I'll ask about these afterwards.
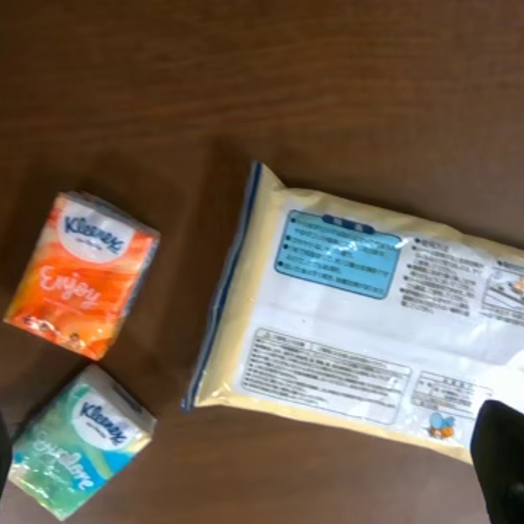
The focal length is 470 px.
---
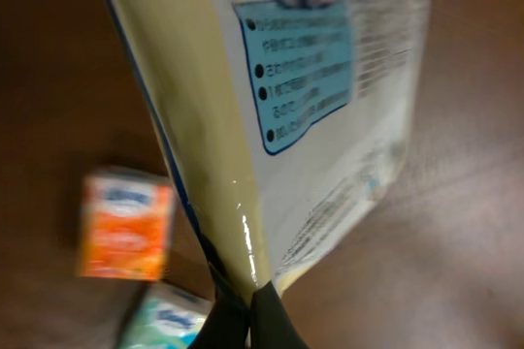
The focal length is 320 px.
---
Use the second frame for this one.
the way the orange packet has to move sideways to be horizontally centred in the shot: right.
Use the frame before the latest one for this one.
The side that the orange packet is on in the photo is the left.
